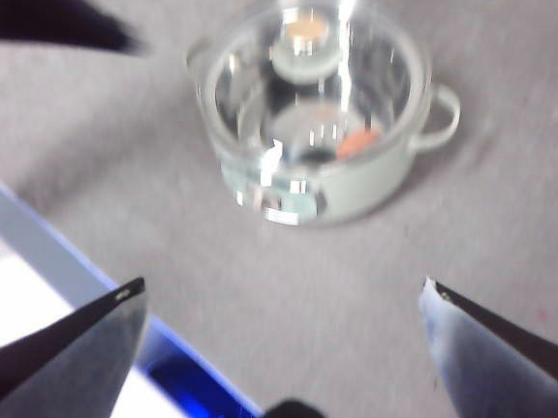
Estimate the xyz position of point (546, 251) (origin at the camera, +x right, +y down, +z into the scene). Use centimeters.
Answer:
(29.1, 4.6, 47.3)

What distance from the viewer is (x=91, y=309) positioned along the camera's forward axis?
10.5 centimetres

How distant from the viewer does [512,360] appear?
0.089m

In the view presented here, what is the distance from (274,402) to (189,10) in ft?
1.948

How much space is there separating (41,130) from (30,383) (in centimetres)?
64.5

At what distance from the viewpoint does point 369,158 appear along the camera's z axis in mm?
397

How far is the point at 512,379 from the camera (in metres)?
0.089

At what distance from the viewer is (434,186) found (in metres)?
0.523

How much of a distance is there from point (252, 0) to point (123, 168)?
0.342 meters

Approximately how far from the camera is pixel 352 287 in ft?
1.587

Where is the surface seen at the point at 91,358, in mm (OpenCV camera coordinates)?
(-41, 33, 98)

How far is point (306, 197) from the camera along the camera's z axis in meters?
0.425

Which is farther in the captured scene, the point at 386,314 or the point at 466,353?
the point at 386,314

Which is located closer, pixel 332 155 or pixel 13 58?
pixel 332 155

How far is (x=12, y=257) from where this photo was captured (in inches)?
21.73

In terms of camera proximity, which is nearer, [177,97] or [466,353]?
[466,353]

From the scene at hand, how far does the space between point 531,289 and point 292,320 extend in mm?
254

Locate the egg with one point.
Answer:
(358, 142)
